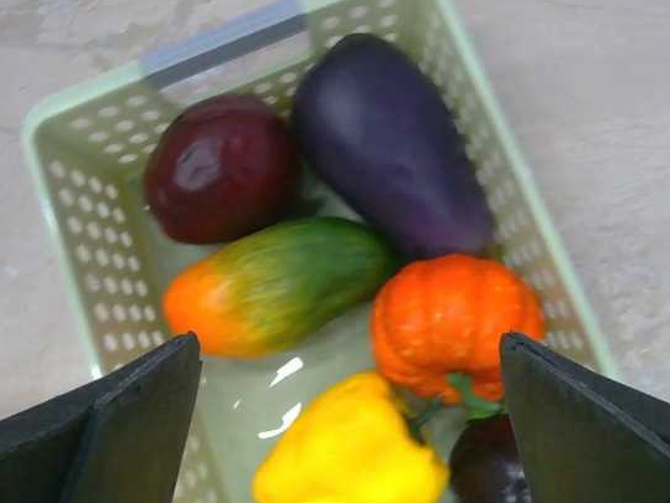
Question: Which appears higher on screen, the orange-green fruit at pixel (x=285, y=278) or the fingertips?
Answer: the orange-green fruit at pixel (x=285, y=278)

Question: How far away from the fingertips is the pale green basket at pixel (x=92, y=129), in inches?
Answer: 7.9 in

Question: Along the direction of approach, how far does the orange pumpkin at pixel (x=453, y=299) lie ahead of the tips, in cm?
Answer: 6.3 cm

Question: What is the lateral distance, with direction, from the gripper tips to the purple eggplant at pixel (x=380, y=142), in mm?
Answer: right: 14 mm

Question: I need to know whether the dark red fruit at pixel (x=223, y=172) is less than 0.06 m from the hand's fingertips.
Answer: no

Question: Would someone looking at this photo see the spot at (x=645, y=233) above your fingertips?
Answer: yes

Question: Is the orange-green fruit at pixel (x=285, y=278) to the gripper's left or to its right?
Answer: left

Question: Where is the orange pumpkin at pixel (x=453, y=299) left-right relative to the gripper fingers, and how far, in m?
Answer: right: 0.043 m

